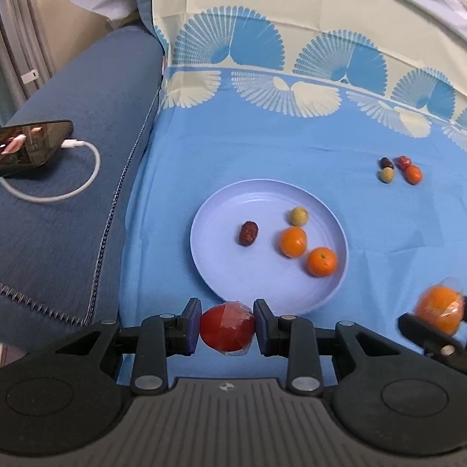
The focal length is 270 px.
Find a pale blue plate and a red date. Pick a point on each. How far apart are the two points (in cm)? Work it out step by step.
Pale blue plate: pixel (222, 272), depth ≈ 31.9 cm
Red date: pixel (248, 234), depth ≈ 33.6 cm
Difference in the image plane ≈ 5.7 cm
Depth difference = 33.6 - 31.9 = 1.7 cm
Distance = √(difference in the image plane² + depth difference²) = √(5.7² + 1.7²) = 5.9 cm
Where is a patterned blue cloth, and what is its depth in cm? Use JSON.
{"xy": [416, 230], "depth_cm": 37.2}
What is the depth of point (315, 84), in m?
0.578
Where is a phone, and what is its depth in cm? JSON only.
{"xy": [12, 149], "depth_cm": 19.6}
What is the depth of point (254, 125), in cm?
49.6
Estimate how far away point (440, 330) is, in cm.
11.8
